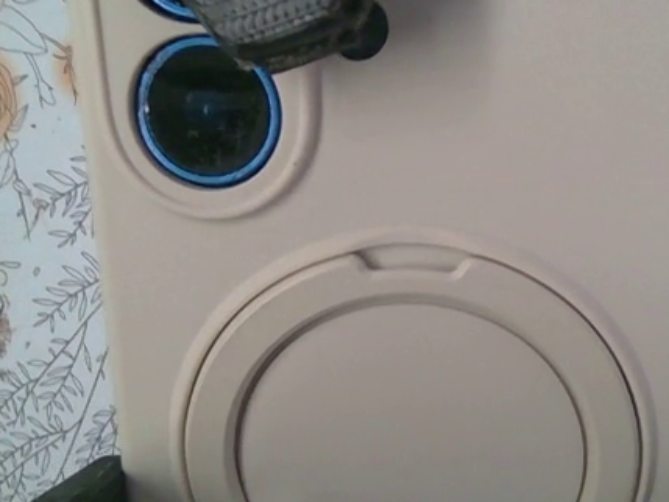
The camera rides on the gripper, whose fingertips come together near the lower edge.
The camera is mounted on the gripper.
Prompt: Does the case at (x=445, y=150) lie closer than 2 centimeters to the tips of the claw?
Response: no

